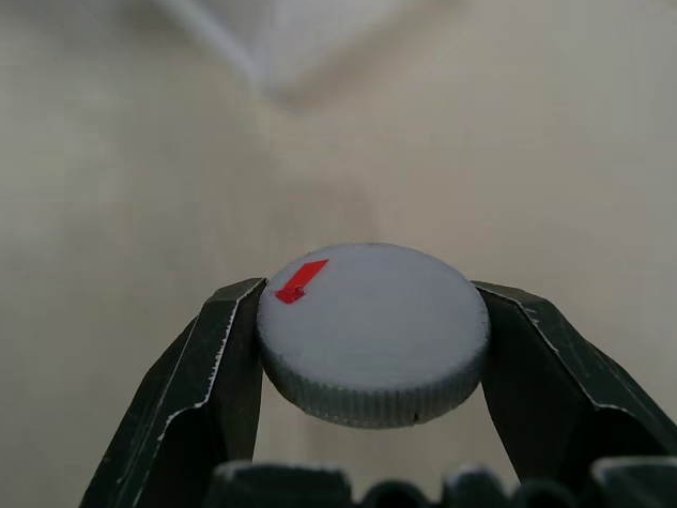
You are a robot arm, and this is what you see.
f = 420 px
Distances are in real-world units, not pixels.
The Euclidean distance from pixel 222,328 to pixel 268,88 measures 14.7 cm.
Of the two, pixel 495,320 and pixel 139,391, the farther is pixel 495,320.
The range from the camera to pixel 268,88 is 18.7 cm.
Seen from the camera, pixel 293,391 lies at a depth of 7.4 cm.
Between pixel 318,218 and pixel 222,328, the object deeper in the scene is pixel 318,218.
In camera coordinates, pixel 413,335 has a depth of 7.8 cm.
The real-world distance between pixel 318,218 and pixel 495,320 is approximately 9.8 cm.
From pixel 139,391 to pixel 293,391 it is 2.5 cm.
